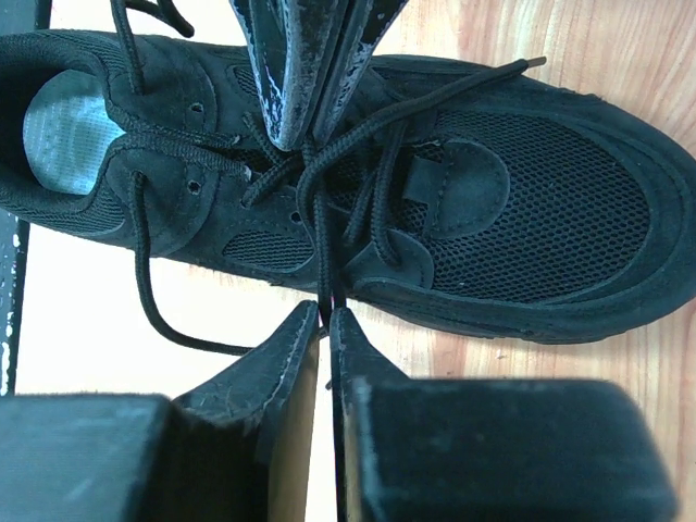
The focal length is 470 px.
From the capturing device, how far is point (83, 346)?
0.274 m

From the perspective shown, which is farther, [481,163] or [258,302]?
[258,302]

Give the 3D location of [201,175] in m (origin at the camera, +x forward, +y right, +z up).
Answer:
(0.130, -0.041, 0.024)

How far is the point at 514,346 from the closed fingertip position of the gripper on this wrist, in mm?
91

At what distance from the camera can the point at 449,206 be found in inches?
5.33

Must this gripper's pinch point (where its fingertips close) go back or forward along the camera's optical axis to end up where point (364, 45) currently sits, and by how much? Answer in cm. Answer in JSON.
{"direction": "back", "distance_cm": 5.2}

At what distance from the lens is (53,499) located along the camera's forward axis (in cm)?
2.9

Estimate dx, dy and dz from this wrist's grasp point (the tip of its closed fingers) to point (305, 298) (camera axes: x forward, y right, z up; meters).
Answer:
(0.078, -0.013, -0.001)

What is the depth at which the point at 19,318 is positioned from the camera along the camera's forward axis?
295 mm

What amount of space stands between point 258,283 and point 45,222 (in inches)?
3.86

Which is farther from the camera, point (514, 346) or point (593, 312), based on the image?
point (514, 346)

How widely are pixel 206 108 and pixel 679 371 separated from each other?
19.1 centimetres

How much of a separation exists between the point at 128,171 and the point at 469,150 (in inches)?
3.77

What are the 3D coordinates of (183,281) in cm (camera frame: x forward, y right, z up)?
(25.1, -8.9, -1.1)

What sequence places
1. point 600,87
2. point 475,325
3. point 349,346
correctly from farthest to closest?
point 600,87
point 475,325
point 349,346

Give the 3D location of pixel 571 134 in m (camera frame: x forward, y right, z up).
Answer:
(0.136, 0.065, 0.037)

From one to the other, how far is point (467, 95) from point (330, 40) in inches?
2.47

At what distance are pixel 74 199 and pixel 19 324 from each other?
18.8 cm

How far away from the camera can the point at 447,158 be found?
13.6cm

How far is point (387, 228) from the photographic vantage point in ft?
0.433

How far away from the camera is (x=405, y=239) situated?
0.132 metres

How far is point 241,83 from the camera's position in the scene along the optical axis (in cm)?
14.6

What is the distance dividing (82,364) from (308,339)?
8.71 inches

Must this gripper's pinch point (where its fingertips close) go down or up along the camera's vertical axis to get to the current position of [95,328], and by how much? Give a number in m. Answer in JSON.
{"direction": "down", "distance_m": 0.023}

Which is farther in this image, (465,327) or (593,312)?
(465,327)

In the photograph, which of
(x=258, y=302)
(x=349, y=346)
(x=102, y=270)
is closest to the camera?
(x=349, y=346)

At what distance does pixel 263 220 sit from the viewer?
0.136m
